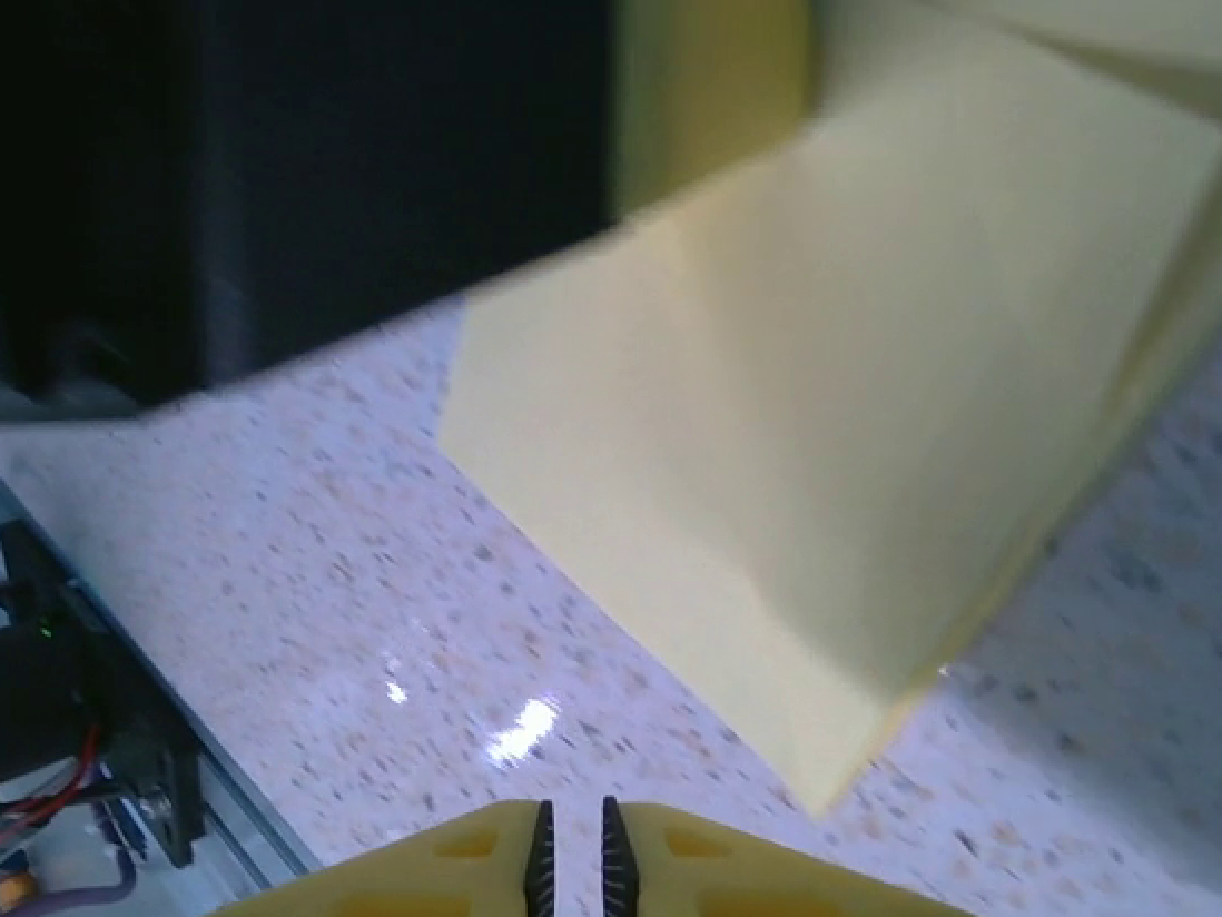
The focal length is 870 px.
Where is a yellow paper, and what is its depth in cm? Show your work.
Location: (782, 415)
Edges: (608, 611), (1035, 47)
Apparent size = sqrt((1035 - 608)^2 + (611 - 47)^2) = 707 px
True size: about 9.3 cm
Depth = focal length * true size / apparent size = 870 * 9.3 / 707 = 11.4 cm
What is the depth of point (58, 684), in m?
0.353
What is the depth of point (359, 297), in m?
0.069
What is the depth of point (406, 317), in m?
0.071
